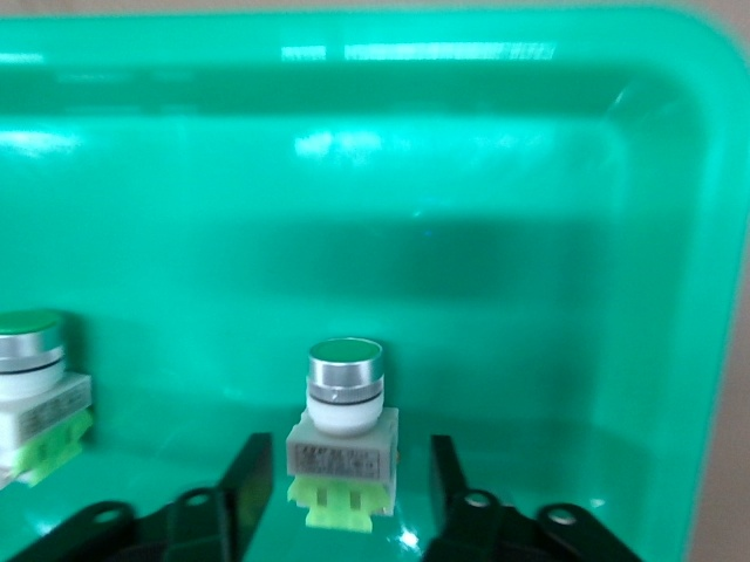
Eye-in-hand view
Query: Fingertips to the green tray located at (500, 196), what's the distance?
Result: The green tray located at (500, 196) is 10.7 cm away.
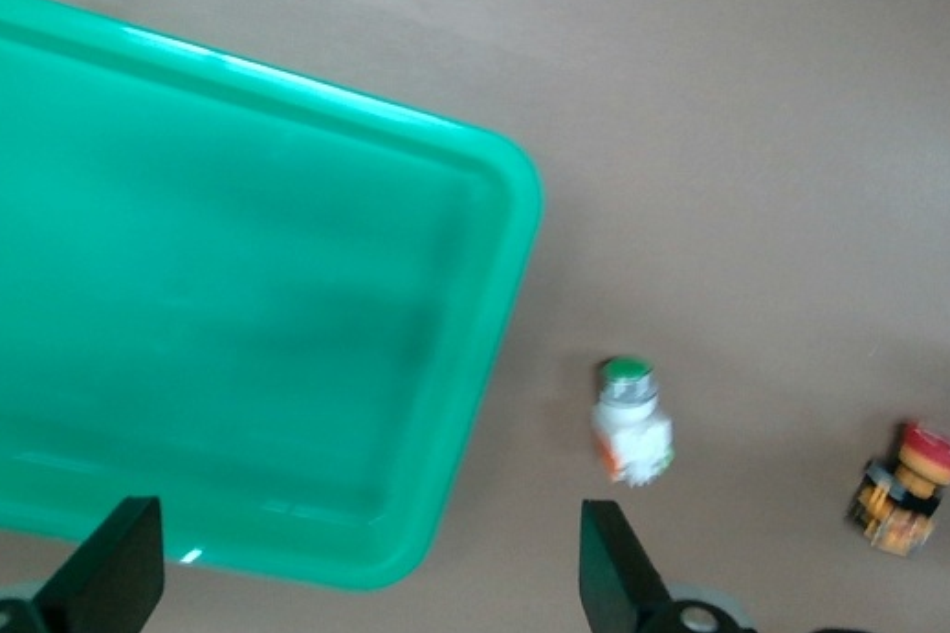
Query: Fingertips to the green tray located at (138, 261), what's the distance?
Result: The green tray located at (138, 261) is 25.2 cm away.
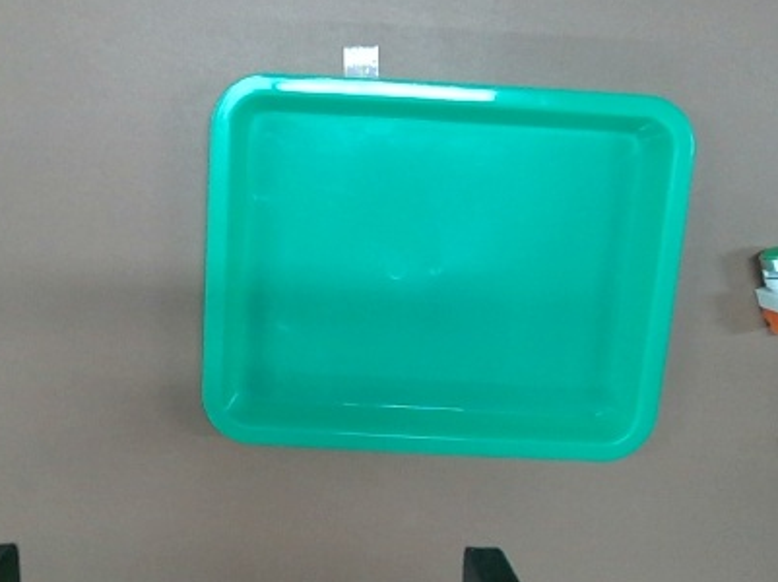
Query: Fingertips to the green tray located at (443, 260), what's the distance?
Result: The green tray located at (443, 260) is 42.2 cm away.
